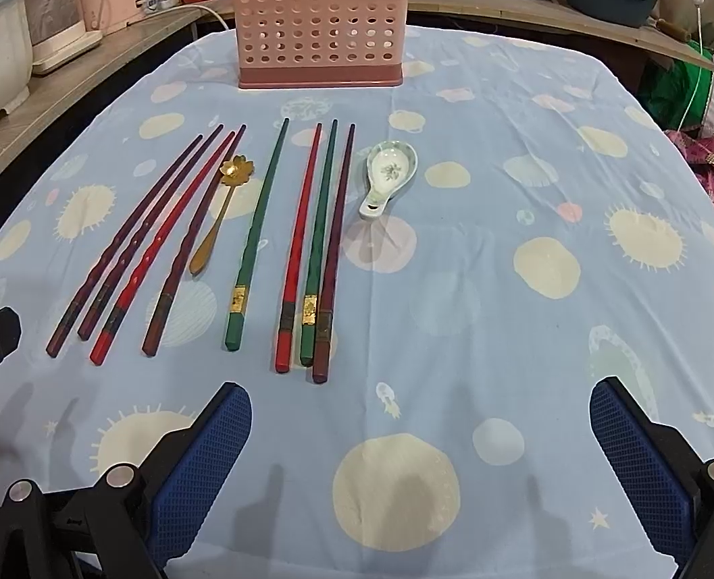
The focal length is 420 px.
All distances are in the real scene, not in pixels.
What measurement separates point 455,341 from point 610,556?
133 mm

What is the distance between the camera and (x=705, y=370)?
180 millimetres

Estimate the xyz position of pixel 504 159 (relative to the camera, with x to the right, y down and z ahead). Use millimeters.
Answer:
(117, -105, 311)

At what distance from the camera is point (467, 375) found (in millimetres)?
197

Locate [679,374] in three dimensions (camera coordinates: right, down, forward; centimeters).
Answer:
(17.9, 5.2, 18.1)

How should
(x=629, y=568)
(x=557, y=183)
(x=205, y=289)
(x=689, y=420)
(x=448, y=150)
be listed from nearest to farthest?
(x=629, y=568), (x=689, y=420), (x=205, y=289), (x=557, y=183), (x=448, y=150)

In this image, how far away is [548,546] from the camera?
0.14 metres

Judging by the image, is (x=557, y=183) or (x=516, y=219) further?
(x=557, y=183)

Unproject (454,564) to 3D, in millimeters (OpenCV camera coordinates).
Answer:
(34, 111, 139)

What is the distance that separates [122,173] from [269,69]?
192 mm

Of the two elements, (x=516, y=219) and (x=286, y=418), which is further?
(x=516, y=219)

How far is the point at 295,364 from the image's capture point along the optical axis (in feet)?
0.68

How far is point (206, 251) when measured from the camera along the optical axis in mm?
259

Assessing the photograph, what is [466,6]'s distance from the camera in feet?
2.02

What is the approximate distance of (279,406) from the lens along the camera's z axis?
193 millimetres

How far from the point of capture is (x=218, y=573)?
0.14 m

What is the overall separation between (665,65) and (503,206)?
861mm

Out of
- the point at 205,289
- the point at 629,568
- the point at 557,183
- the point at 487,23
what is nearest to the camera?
the point at 629,568

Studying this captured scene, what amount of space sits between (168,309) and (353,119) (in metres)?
0.23

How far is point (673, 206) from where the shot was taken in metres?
0.27

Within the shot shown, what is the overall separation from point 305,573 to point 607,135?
0.43 m

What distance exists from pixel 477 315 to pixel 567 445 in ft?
0.28

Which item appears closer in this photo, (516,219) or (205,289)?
(205,289)
